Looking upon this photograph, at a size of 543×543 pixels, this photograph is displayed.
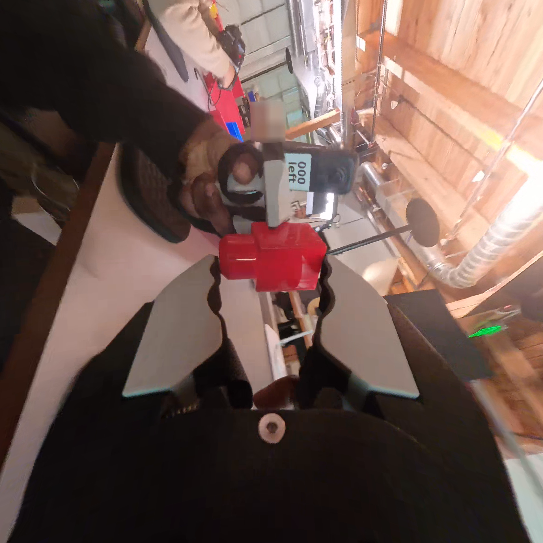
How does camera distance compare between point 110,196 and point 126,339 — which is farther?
point 110,196

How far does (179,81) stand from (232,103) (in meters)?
0.674

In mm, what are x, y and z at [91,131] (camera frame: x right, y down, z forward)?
(-183, -142, 232)

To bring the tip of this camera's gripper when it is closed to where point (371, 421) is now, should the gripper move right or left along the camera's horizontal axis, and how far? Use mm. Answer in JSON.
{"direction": "right", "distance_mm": 23}

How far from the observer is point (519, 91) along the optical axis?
7.435 feet

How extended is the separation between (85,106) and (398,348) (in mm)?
317

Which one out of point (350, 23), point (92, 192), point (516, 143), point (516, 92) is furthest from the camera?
point (350, 23)

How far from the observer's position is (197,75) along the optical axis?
3.308 feet

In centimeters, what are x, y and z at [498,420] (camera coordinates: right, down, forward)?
(334.6, 220.3, 335.8)

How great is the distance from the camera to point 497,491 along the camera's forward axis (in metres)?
0.045

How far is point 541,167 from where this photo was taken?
5.174 ft

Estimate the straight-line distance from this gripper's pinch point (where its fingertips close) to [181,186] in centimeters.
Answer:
13.9

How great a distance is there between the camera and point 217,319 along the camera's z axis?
83 millimetres

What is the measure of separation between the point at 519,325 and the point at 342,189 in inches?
178.59

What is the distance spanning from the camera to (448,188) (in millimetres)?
3511

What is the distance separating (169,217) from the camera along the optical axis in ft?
1.040

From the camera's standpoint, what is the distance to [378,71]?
11.822 feet

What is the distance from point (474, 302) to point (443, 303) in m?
2.595

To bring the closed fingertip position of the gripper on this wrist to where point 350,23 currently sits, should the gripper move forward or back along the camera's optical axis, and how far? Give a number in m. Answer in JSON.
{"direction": "forward", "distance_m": 3.395}

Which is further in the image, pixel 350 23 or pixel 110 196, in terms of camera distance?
pixel 350 23

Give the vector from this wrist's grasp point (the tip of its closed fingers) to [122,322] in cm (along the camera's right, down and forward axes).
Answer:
(-13.8, 5.6, 6.7)

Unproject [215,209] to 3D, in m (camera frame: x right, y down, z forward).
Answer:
(-0.051, -0.055, 0.205)

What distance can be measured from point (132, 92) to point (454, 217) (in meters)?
4.129

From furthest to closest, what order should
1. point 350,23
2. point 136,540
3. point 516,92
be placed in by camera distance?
point 350,23
point 516,92
point 136,540

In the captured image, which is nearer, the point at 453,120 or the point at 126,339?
the point at 126,339

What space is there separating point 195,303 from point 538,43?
365.5 cm

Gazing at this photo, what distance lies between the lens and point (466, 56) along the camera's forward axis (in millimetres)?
2669
